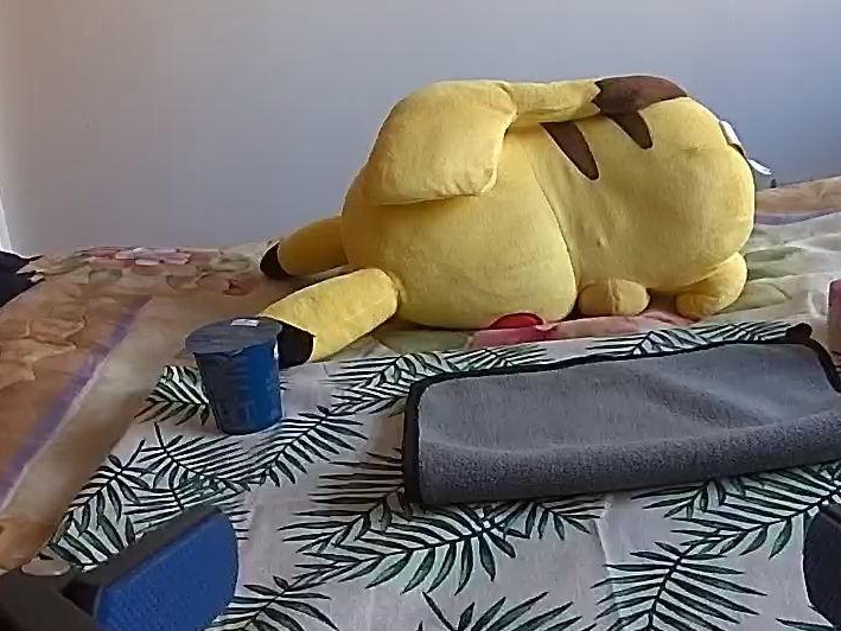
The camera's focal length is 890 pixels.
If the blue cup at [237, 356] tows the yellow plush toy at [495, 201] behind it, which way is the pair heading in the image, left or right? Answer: left
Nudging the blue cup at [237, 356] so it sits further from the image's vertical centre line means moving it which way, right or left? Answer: left
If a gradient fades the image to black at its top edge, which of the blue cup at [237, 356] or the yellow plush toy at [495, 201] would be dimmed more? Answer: the yellow plush toy
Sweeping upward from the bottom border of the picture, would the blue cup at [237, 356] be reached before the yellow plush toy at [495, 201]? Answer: yes
